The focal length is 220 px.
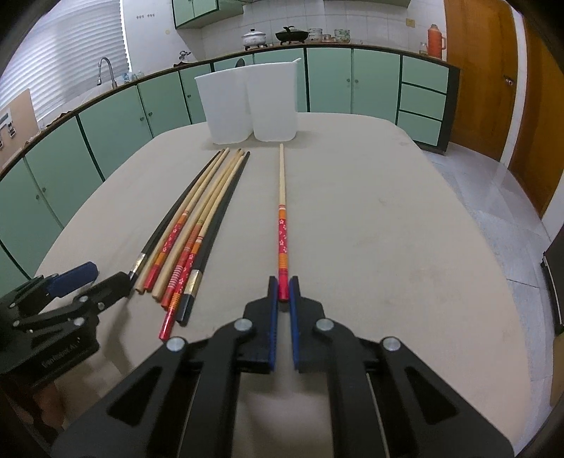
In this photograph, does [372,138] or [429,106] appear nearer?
[372,138]

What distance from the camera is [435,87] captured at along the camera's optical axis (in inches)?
39.49

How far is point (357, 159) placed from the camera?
25.1cm

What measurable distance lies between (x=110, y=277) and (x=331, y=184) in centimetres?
21.8

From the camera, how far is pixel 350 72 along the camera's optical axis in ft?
4.047

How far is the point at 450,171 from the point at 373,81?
86.2 centimetres

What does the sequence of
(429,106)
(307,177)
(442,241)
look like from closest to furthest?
(442,241) < (307,177) < (429,106)

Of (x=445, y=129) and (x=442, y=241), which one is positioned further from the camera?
(x=445, y=129)

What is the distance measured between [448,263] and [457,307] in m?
0.039

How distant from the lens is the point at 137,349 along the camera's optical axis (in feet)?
0.344

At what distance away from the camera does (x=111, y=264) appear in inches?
6.31

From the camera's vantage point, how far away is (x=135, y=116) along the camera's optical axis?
3.549 ft

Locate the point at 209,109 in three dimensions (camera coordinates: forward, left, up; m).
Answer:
(0.284, 0.114, 0.188)

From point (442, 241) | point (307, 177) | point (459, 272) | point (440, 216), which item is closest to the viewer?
point (459, 272)

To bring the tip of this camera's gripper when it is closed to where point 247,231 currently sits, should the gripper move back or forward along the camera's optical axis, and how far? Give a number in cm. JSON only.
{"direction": "forward", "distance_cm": 4.8}

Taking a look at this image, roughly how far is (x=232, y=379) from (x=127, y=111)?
65.20 inches

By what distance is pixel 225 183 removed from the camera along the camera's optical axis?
0.754ft

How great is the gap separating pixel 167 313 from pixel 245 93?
0.290m

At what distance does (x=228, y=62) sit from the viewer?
1.492 metres

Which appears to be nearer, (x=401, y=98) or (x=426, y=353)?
(x=426, y=353)

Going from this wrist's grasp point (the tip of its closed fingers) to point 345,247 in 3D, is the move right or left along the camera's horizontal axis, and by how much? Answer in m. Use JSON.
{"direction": "right", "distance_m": 0.045}

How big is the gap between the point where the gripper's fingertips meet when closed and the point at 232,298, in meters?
0.035

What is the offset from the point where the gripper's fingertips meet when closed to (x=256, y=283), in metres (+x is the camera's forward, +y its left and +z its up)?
(0.012, 0.019, 0.001)

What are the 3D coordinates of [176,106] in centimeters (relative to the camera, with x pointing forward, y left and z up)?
(139.3, 87.5, 101.1)

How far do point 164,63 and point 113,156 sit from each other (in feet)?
4.360

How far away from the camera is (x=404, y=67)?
1.021 meters

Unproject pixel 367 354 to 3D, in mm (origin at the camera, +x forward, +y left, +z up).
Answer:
(63, -30, -44)
